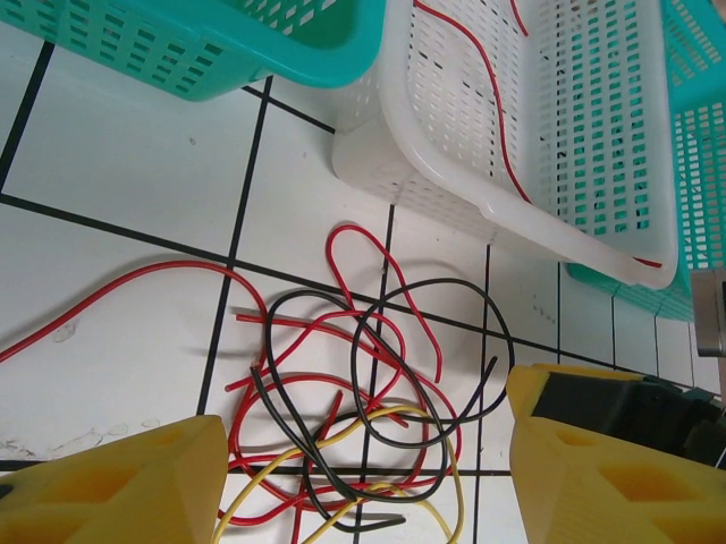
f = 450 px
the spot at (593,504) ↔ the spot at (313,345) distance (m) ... 0.199
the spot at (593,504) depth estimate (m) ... 0.063
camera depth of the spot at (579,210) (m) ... 0.361
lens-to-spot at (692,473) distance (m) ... 0.067
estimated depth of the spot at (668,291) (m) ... 0.355
